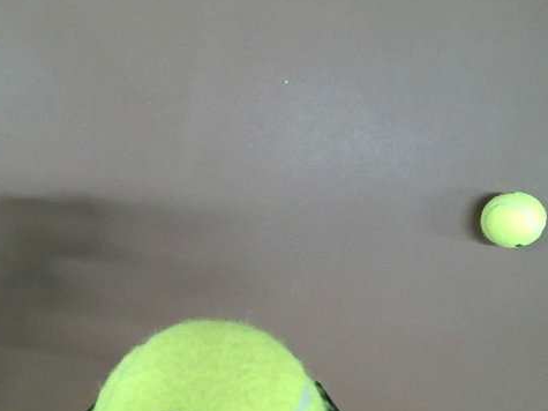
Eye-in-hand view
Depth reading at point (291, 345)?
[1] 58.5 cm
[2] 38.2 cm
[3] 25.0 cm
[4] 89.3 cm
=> 1
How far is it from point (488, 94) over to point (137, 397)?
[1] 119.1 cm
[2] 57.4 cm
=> 2
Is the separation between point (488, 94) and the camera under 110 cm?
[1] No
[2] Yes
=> 2
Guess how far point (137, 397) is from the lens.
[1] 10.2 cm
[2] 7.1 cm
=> 1
